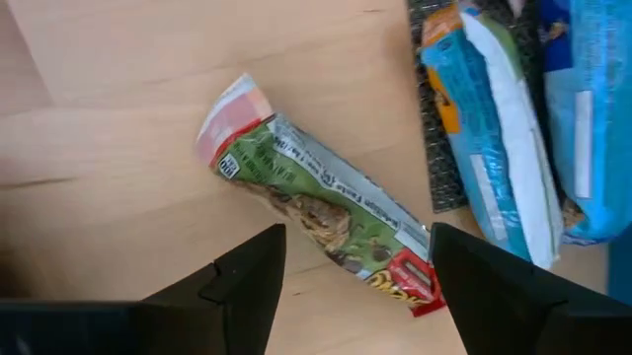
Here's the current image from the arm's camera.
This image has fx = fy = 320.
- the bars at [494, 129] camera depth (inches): 4.7
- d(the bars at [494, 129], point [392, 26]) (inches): 2.2
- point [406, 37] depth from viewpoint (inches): 5.1
